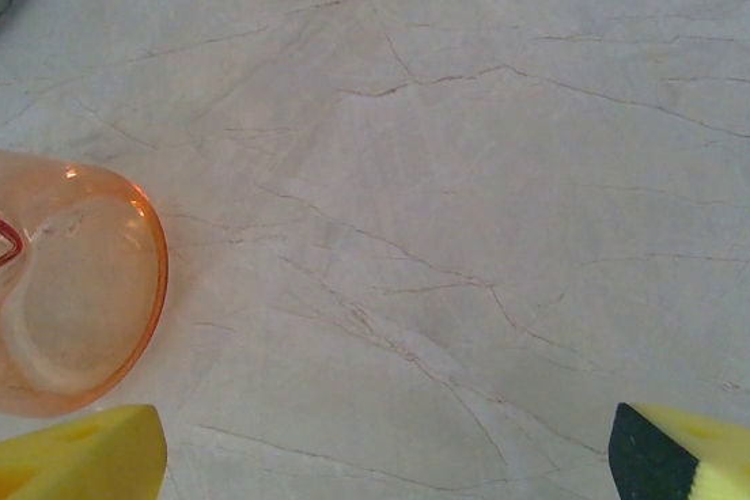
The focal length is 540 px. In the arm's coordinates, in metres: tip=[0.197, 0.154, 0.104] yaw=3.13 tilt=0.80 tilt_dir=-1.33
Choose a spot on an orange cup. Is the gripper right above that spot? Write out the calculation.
Orange cup: pixel (61, 296)
Spot straight below the gripper: (457, 416)
Error right in the image ~ -0.174 m
Error up in the image ~ 0.050 m
Image right, in the arm's axes = (cos(yaw), sin(yaw)) = (cos(3.13), sin(3.13)) = (-1.000, 0.012)
Image up, in the arm's axes = (-sin(yaw), cos(yaw)) = (-0.012, -1.000)
Move = error right * image right + error up * image up = -0.174 * (-1.000, 0.012) + 0.050 * (-0.012, -1.000) = (0.173, -0.052) m
New position = tip + move = (0.197, 0.154) + (0.173, -0.052) = (0.370, 0.102) m
Distance to move = sqrt(0.173**2 + (-0.052)**2) = 0.181 m
Lined up (within 0.02 m)? 0.181 >= 0.02, so no
